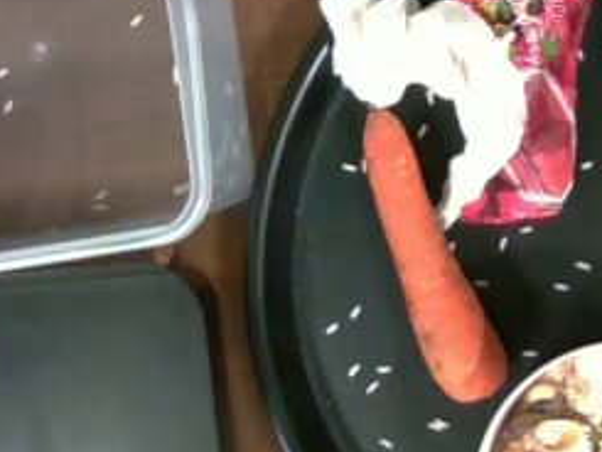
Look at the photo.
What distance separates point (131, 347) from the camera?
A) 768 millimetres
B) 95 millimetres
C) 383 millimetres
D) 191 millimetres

C) 383 millimetres

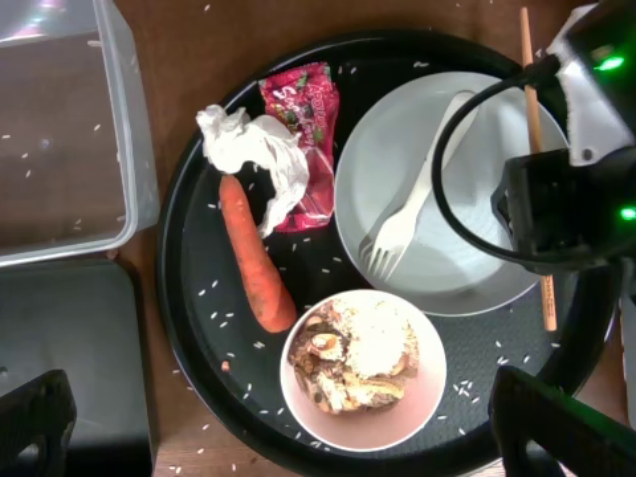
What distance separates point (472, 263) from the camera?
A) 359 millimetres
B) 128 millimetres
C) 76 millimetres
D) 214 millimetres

A) 359 millimetres

